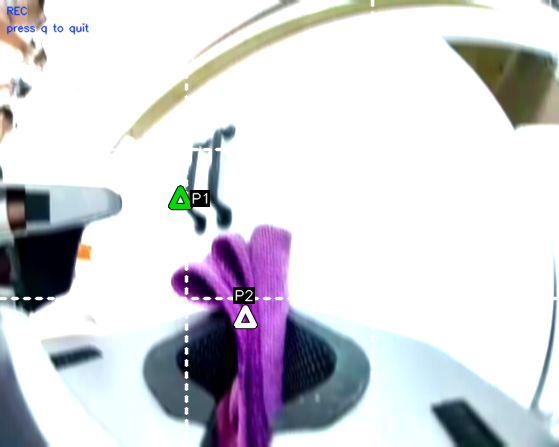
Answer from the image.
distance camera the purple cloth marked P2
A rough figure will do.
~74 mm
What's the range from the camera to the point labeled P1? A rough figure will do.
~207 mm
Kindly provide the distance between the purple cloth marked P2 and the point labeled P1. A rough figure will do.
~194 mm
